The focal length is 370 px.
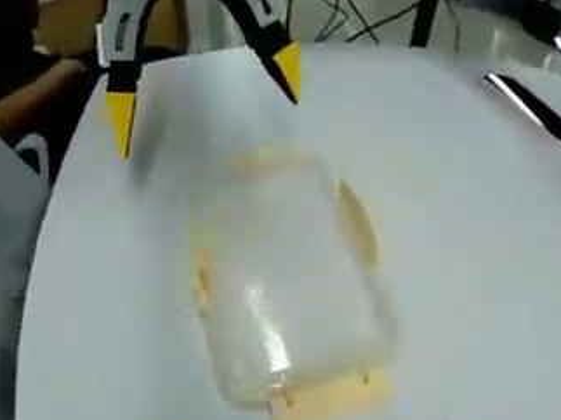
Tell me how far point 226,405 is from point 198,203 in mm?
147

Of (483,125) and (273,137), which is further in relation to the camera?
(483,125)

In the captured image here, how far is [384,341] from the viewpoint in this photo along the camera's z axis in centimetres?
19.5

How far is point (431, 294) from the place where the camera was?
8.53 inches

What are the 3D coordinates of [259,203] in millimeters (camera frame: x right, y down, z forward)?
(-15, -5, 267)

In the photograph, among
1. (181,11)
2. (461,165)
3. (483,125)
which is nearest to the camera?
(461,165)

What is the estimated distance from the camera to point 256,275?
0.742 ft

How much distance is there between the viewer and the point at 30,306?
213 mm

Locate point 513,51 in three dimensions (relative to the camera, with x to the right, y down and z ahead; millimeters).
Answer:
(2113, -1644, 2771)

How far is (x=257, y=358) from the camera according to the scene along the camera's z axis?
18.8 centimetres

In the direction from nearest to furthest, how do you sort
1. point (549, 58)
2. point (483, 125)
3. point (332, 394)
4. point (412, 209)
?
point (332, 394), point (412, 209), point (483, 125), point (549, 58)

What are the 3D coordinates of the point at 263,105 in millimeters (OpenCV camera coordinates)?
(-19, -107, 363)

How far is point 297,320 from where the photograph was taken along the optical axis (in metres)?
0.204

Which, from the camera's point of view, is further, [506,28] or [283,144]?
[506,28]

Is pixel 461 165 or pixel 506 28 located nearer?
pixel 461 165

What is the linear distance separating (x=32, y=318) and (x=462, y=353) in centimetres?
28.7

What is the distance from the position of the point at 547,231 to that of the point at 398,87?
0.233 m

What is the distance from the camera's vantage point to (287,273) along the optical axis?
0.743ft

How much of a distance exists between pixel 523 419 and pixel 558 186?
0.826 feet

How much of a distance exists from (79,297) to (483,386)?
265 mm

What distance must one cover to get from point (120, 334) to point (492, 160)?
1.143ft

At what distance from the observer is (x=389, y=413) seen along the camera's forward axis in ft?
0.547

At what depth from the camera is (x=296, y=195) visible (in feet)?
0.898
